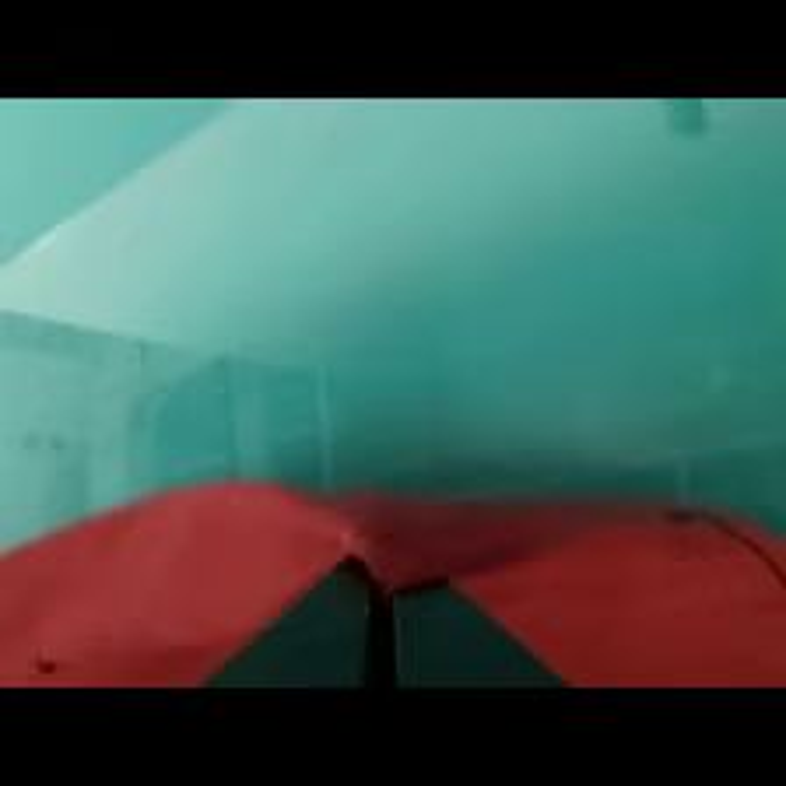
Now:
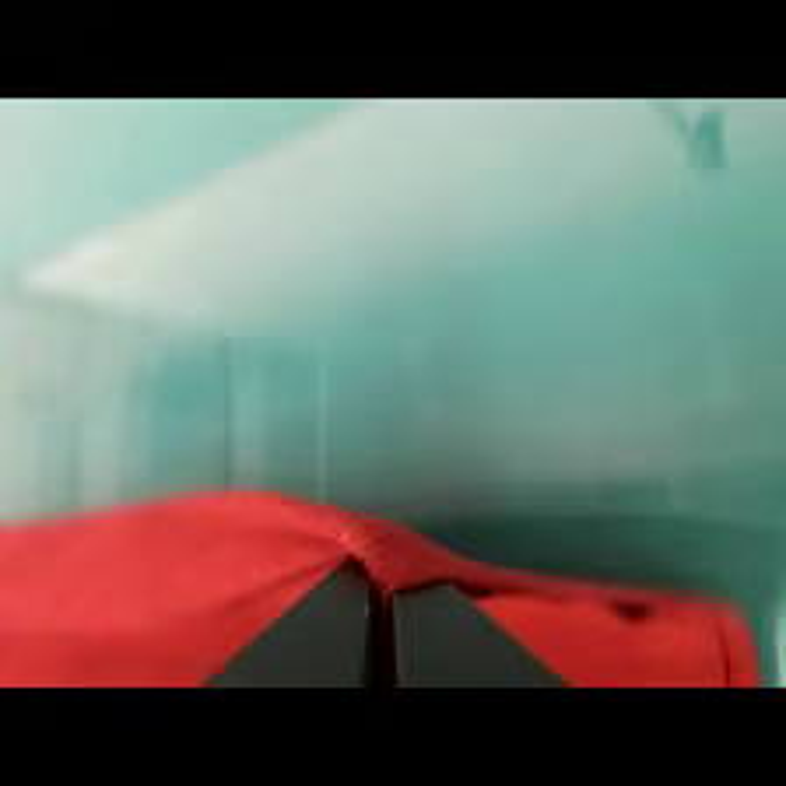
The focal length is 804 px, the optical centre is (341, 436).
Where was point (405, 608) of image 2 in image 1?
on the gripper
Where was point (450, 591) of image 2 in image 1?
on the gripper
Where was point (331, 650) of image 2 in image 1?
on the gripper
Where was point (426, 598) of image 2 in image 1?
on the gripper
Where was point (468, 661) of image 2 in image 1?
on the gripper
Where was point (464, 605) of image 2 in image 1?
on the gripper
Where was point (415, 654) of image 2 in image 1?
on the gripper
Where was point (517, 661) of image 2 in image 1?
on the gripper
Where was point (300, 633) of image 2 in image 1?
on the gripper
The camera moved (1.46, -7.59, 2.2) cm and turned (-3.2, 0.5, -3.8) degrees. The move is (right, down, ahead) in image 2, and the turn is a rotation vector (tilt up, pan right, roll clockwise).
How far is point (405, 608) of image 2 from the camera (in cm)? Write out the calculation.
In image 1: it moves with the camera, so can't triangulate
Depth by eye: about 13.1 cm
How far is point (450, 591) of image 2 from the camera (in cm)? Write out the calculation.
In image 1: it moves with the camera, so can't triangulate
Depth by eye: about 13.7 cm
